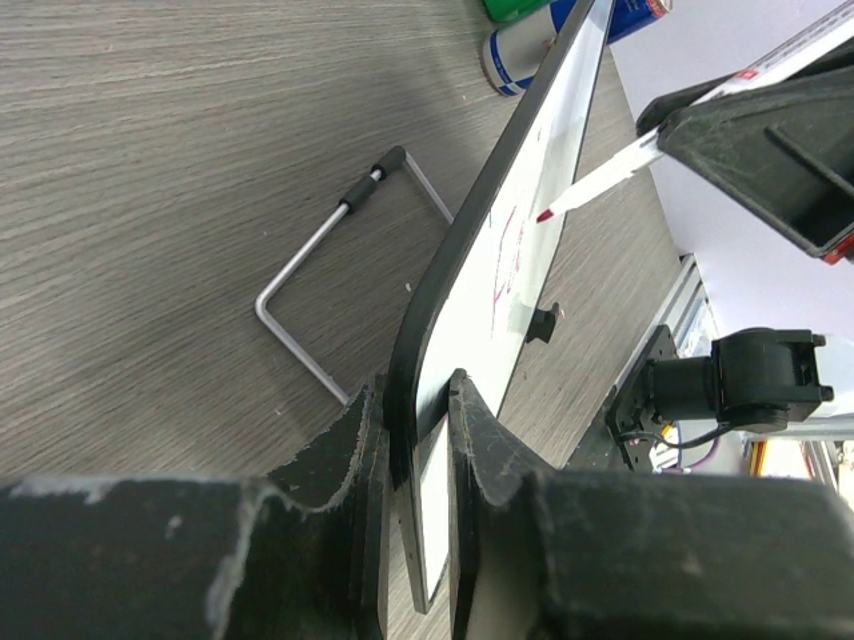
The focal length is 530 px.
Could you tell me how far to the left or right the marker at (831, 32) is from the fingers? Tell me briefly.
Answer:
For the marker at (831, 32): 13.7 cm right.
How far ahead of the fingertips, along the approach axis, is the marker at (831, 32)? Tell me briefly.
Answer:
About 10.0 cm, forward only.
